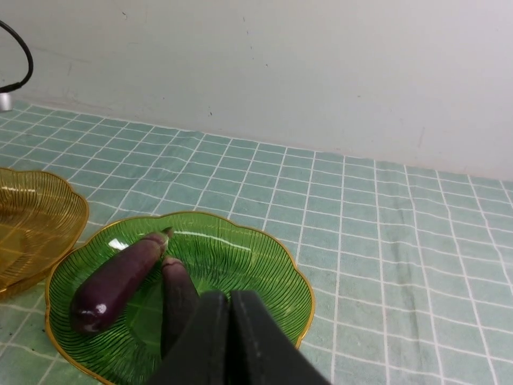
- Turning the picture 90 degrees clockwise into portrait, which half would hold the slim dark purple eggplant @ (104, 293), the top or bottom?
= top
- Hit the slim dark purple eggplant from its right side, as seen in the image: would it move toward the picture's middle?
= no
